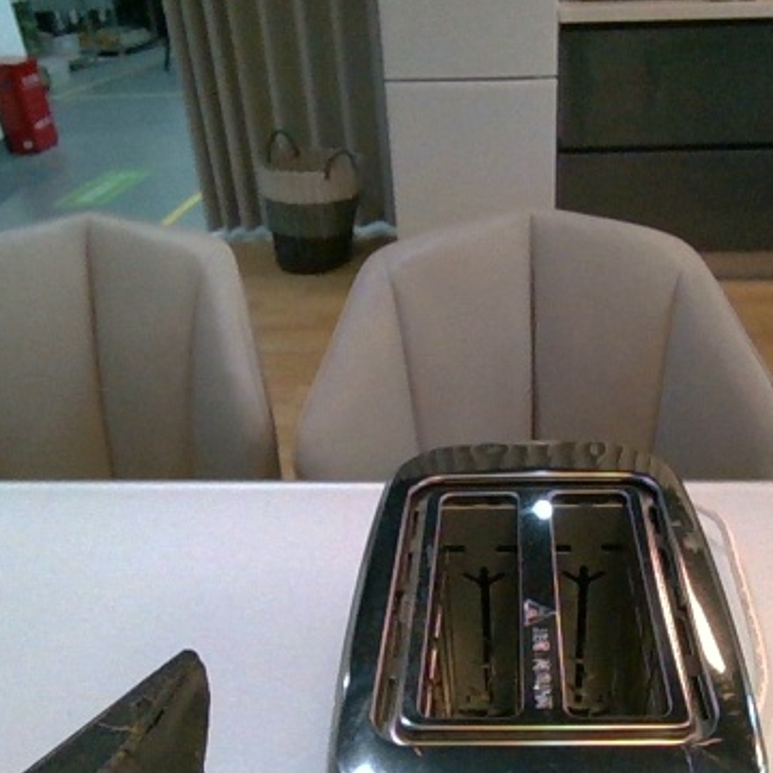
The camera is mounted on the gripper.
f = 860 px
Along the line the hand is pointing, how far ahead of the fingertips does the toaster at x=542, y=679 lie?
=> 6.4 in
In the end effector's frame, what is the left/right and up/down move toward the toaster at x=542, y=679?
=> 0.5 in to the right and 5.8 in down
